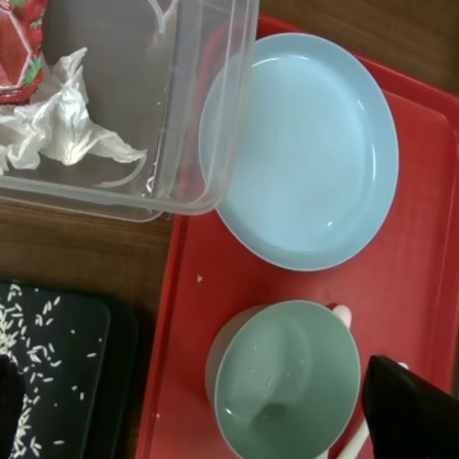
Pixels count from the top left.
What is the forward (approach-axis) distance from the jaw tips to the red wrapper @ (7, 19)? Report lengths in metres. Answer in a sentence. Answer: The gripper's remaining advance to be level with the red wrapper @ (7, 19) is 0.184 m.
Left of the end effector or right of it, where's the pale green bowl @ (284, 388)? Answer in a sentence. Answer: From the hand's current position, the pale green bowl @ (284, 388) is to the right.
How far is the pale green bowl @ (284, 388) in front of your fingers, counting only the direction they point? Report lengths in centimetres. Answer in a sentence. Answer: Along the gripper's pointing direction, the pale green bowl @ (284, 388) lies ahead of the fingertips by 17.4 cm.
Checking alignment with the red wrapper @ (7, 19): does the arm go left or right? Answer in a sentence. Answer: With the gripper as reference, the red wrapper @ (7, 19) sits to the left.
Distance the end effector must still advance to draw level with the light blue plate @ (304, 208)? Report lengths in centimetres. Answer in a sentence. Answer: Ignoring sideways offset, the light blue plate @ (304, 208) is ahead of the fingertips along the tool axis by 24.5 cm.
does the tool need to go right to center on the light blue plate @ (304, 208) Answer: Yes.
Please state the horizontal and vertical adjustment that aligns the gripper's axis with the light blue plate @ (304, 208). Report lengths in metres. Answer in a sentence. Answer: The sideways and vertical offset from the gripper's axis to the light blue plate @ (304, 208) is 0.091 m right and 0.062 m down.
